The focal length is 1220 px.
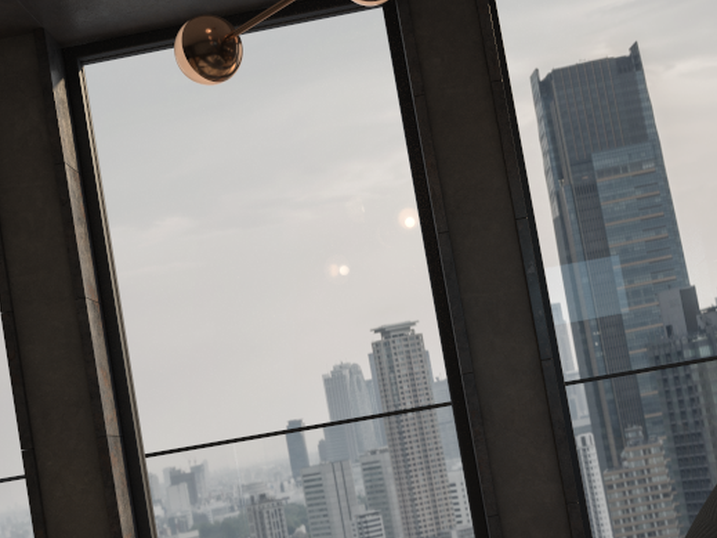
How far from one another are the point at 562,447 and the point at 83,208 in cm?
236

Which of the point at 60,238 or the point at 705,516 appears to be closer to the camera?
the point at 705,516

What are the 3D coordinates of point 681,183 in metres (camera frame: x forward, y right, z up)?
(5.43, 1.42, 0.37)

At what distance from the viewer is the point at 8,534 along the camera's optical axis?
5.42m

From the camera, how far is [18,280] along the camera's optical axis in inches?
209

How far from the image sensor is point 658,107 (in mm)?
5494

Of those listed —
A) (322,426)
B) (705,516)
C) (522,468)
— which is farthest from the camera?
(322,426)

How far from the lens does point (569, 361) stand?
5354 millimetres

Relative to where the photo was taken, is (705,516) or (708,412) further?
(708,412)

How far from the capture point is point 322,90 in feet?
18.4

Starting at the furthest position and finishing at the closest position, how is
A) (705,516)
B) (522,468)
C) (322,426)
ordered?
(322,426), (522,468), (705,516)

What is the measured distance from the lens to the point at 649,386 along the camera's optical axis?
531 centimetres

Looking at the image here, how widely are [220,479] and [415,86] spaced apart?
6.27 ft

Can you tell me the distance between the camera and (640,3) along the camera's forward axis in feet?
18.3

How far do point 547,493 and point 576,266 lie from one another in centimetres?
104

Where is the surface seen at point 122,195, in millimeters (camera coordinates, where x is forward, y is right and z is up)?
(5611, -1078, 330)

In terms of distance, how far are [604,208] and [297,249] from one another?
1.37 m

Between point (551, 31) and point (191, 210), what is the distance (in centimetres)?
180

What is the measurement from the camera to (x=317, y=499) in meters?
5.34

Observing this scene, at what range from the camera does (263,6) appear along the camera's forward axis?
564 cm

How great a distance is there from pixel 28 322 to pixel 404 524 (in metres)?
1.86

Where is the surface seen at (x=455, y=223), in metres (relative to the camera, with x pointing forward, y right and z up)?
(5.21, 0.41, 0.19)
